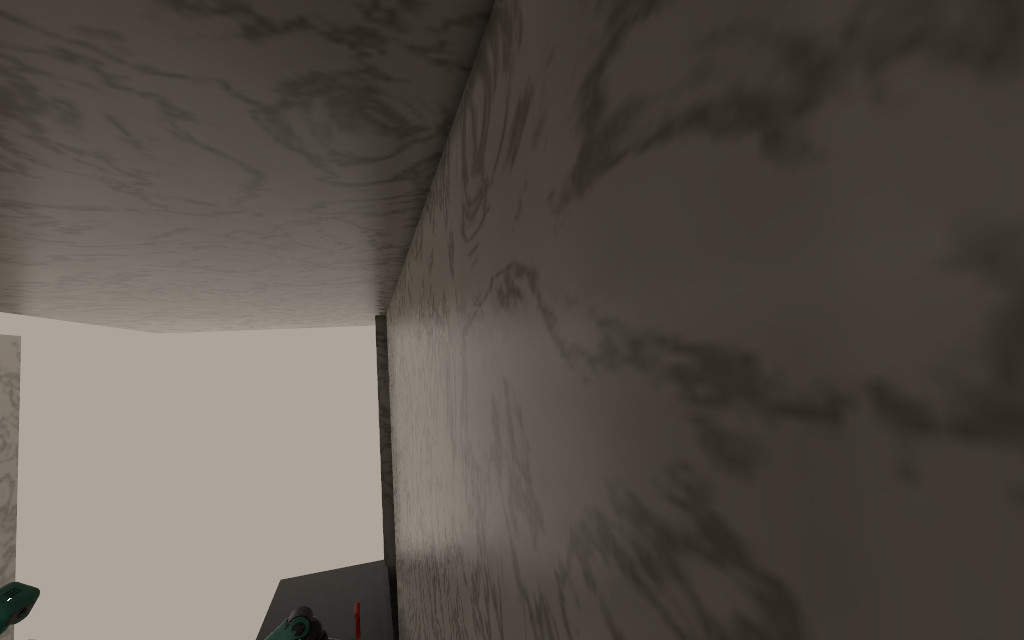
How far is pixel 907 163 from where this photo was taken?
0.358 feet

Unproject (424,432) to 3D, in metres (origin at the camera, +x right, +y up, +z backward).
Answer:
(-0.227, -0.292, -1.143)

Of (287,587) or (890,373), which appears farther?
(287,587)

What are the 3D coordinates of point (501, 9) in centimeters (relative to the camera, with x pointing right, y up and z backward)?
(-1.0, 29.0, -41.2)

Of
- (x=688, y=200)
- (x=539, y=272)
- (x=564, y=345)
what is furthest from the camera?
(x=539, y=272)

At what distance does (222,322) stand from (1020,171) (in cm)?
369.6

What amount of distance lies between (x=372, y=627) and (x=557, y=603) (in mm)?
2652

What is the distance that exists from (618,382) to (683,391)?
5.2cm

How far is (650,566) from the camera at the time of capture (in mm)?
217

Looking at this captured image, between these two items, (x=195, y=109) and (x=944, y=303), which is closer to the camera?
(x=944, y=303)

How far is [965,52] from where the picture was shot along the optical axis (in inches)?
3.85

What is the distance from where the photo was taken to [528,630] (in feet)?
1.309

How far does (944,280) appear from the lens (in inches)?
4.05

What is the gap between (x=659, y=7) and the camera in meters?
0.196

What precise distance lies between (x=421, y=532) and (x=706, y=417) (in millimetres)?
1324

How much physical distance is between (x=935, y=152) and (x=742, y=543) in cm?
13.6

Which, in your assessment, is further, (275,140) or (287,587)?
(287,587)

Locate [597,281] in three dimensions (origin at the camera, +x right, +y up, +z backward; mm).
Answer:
(50, 23, -258)

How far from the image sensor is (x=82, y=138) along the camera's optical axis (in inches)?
24.74

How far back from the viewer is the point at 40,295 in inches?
68.64

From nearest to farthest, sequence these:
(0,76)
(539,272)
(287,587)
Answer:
(539,272) → (0,76) → (287,587)

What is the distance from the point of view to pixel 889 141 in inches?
4.43

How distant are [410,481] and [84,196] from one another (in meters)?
1.240
